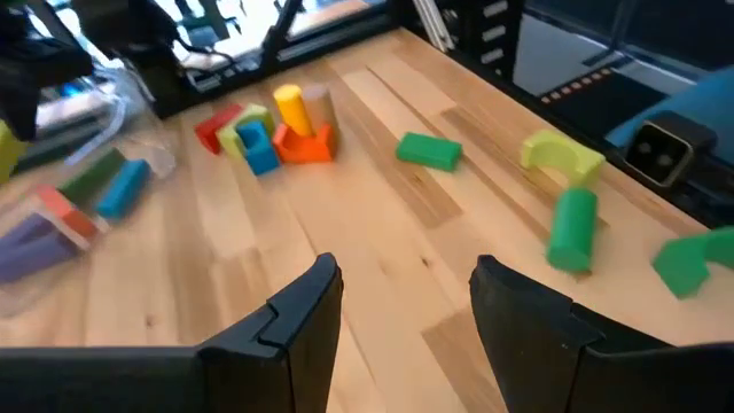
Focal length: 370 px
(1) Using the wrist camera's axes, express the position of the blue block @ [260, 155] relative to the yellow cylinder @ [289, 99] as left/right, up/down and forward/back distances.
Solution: Left: 3.1 cm, down: 5.7 cm, forward: 0.4 cm.
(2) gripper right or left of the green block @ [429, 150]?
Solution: Left.
